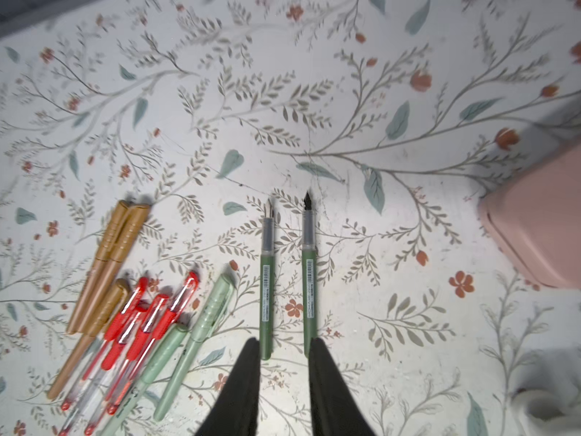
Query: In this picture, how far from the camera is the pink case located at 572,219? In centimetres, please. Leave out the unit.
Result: 14.6
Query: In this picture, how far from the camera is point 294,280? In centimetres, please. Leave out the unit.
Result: 20.8
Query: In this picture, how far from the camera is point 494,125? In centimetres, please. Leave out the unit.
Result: 18.3
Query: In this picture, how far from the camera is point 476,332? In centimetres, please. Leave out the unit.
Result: 17.8
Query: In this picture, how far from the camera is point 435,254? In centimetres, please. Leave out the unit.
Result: 18.6
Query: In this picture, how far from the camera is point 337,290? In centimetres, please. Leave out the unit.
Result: 20.0
